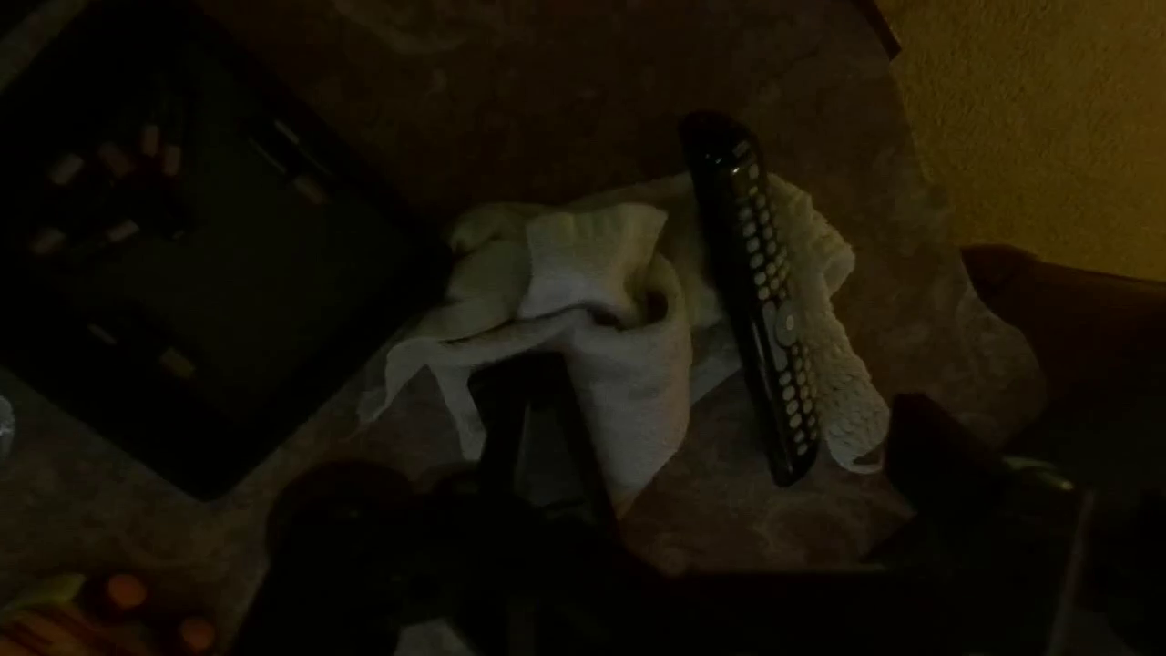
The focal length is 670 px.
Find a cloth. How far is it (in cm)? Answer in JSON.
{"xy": [629, 384], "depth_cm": 31.6}
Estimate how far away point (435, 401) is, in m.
0.371
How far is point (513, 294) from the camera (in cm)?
31.2
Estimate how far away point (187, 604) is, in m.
0.375
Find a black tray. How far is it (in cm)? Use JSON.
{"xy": [209, 469], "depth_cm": 32.3}
